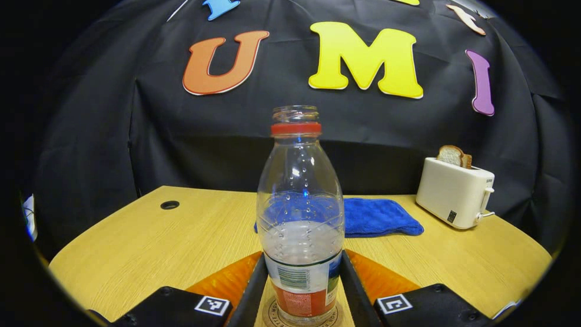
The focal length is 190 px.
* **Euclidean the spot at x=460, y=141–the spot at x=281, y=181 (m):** 0.668
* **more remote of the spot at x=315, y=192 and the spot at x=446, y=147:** spot at x=446, y=147
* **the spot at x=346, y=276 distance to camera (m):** 0.103
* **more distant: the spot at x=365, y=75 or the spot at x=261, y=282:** spot at x=365, y=75
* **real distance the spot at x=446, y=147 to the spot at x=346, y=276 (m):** 0.484
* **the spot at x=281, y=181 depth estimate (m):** 0.105
